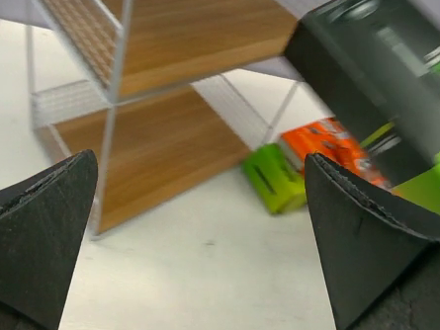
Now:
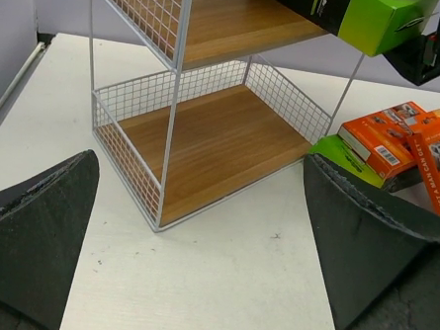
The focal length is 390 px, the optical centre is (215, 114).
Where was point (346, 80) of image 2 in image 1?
[289, 86]
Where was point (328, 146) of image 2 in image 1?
[265, 155]
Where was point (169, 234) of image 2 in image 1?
[107, 242]
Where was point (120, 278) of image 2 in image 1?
hidden
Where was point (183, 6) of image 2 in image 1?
[118, 47]
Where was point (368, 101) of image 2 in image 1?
[309, 105]
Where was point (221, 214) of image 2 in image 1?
[159, 221]
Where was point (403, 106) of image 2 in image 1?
hidden
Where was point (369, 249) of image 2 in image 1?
on the gripper
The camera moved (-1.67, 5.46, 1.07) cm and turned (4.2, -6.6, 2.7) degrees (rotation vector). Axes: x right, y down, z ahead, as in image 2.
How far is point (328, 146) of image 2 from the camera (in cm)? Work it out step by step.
Same point in image 1: (265, 155)
Lens distortion: small
Corrected for the turn = (265, 155) rotated by (-4.2, 6.6, -2.7) degrees = (315, 182)
Parallax in y = 182 - 146 = 36 px
Pixels from centre = 182 - 114 = 68 px
Depth = (focal length · move down - pixels from centre · move ahead) / parallax = (390 · 5.46 - 68 · 1.07) / 36 = (2129.4 - 72.76) / 36 = 2056.64 / 36 = 57.1 cm
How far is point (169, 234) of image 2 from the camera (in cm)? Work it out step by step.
Same point in image 1: (107, 242)
Lens distortion: small
Corrected for the turn = (107, 242) rotated by (-4.2, 6.6, -2.7) degrees = (159, 275)
Parallax in y = 275 - 234 = 41 px
Pixels from centre = 275 - 114 = 161 px
Depth = (focal length · move down - pixels from centre · move ahead) / parallax = (390 · 5.46 - 161 · 1.07) / 41 = (2129.4 - 172.27) / 41 = 1957.13 / 41 = 47.7 cm
